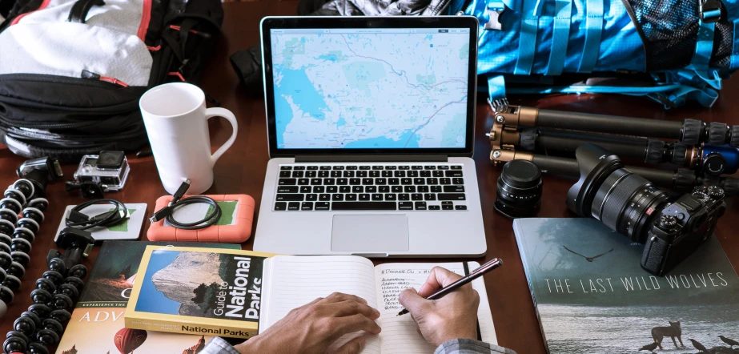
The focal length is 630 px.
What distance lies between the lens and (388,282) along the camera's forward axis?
0.95 meters

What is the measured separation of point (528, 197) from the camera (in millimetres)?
1031

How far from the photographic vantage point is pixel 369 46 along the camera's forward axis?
107 centimetres

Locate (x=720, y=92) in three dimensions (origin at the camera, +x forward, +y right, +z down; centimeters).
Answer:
(134, 75, -18)

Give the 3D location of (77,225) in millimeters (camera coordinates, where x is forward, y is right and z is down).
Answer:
(1037, -481, 80)

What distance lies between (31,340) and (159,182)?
14.6 inches

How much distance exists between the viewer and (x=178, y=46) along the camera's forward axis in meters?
1.31

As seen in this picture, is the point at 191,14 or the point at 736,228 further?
the point at 191,14

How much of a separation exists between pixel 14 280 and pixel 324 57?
596mm

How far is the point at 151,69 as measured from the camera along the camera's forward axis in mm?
1226

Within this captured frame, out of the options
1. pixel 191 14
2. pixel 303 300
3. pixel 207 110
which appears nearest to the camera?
pixel 303 300

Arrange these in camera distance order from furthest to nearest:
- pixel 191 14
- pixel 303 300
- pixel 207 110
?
pixel 191 14 > pixel 207 110 > pixel 303 300

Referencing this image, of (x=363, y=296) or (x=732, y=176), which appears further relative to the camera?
(x=732, y=176)

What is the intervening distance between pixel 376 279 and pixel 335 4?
0.71 meters

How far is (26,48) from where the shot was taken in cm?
118

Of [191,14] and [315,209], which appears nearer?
[315,209]

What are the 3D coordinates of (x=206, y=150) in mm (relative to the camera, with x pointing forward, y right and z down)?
(1084, -279, -45)

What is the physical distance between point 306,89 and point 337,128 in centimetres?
9

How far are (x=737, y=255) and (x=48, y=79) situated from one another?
1212mm

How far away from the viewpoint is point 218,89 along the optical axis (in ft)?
4.53

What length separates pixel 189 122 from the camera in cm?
101

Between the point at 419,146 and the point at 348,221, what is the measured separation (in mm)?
200

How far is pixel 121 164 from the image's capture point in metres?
1.12
